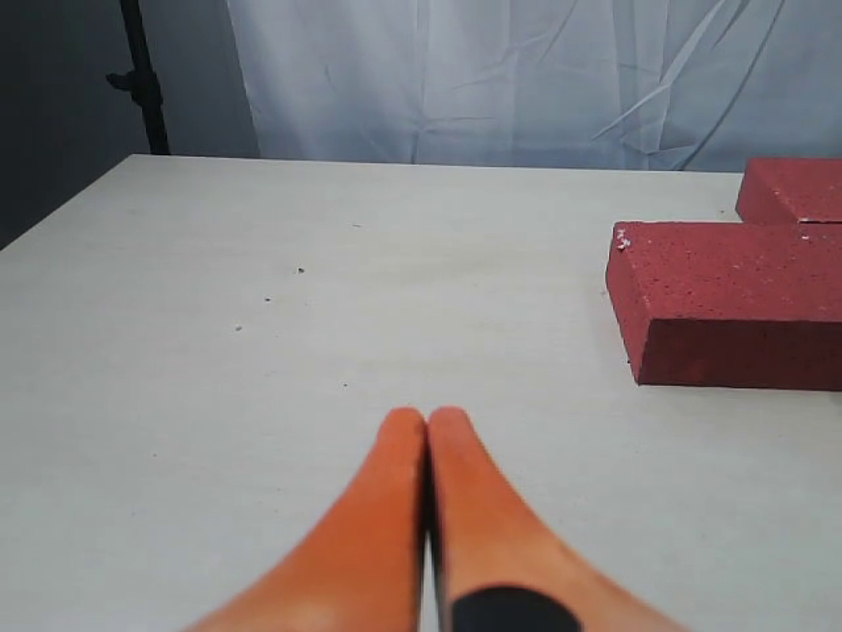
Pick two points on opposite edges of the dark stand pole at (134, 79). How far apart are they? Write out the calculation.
Real size: about 4.7 cm
Opposite edges: (113, 85), (155, 74)
Apparent size = sqrt((155 - 113)^2 + (85 - 74)^2) = 43 px
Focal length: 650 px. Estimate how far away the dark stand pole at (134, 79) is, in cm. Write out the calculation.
Depth = focal length * real size / apparent size = 650 * 4.7 / 43 = 71.0 cm
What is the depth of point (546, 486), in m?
0.327
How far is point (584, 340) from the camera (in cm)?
42.5
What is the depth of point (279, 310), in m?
0.463
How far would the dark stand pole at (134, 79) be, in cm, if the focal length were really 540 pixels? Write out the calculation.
Depth = focal length * real size / apparent size = 540 * 4.7 / 43 = 59.0 cm
